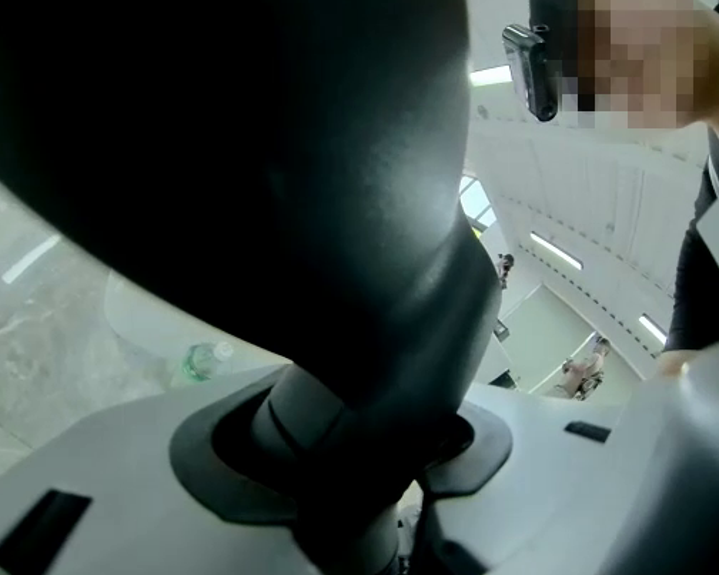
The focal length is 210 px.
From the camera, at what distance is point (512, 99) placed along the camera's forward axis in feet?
6.399

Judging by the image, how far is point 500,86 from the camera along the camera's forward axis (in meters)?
1.916

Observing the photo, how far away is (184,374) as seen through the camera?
12.44 inches

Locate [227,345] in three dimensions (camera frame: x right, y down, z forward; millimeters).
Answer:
(-231, 109, 342)

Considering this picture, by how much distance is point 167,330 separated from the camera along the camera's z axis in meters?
0.346

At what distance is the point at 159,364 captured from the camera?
36.6 centimetres

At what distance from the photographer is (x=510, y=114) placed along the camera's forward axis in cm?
224.7

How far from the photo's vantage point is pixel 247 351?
1.439 ft

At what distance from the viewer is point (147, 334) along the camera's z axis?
334mm

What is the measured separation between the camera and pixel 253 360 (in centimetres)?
45.8
